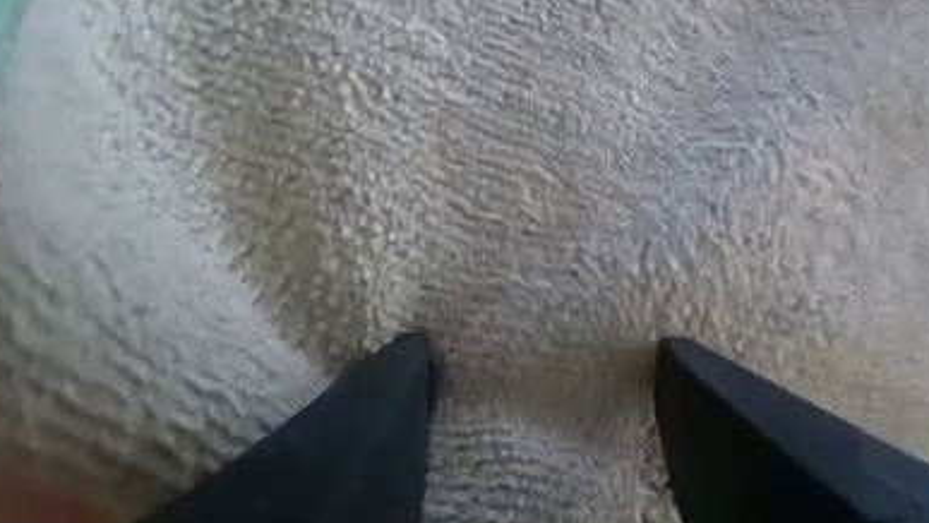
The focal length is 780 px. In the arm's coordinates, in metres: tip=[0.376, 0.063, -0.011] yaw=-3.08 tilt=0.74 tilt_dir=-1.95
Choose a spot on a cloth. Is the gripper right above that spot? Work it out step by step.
Cloth: pixel (488, 75)
Spot straight below the gripper: (547, 369)
Error right in the picture ≈ -0.009 m
Error up in the picture ≈ 0.044 m
Picture right, in the arm's axes = (cos(yaw), sin(yaw)) = (cos(-3.08), sin(-3.08)) = (-0.998, -0.062)
Picture up, in the arm's axes = (-sin(yaw), cos(yaw)) = (0.062, -0.998)
Move = error right × picture right + error up × picture up = -0.009 × (-0.998, -0.062) + 0.044 × (0.062, -0.998) = (0.012, -0.043) m
Target = tip + move = (0.376, 0.063) + (0.012, -0.043) = (0.388, 0.020) m
Distance to move = √(0.012² + (-0.043)²) = 0.045 m
Lined up (within 0.02 m)? 0.045 ≥ 0.02, so no
